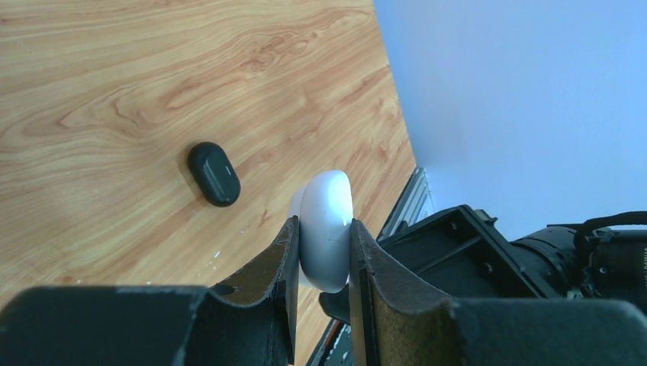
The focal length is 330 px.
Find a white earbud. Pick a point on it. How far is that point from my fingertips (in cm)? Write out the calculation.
Where the fingertips would meet: pixel (326, 224), depth ≈ 14.9 cm
White earbud: pixel (322, 201), depth ≈ 13.4 cm
Ahead = object depth - fingertip depth = 13.4 - 14.9 = -1.5 cm
Right of the fingertips ≈ -0.1 cm
Down from the fingertips ≈ -1.1 cm
Distance = √(ahead² + right² + down²) = √((-1.5)² + (-0.1)² + (-1.1)²) = 1.9 cm
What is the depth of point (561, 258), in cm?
22.5
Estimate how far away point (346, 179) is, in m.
0.144
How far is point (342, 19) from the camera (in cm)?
57.2
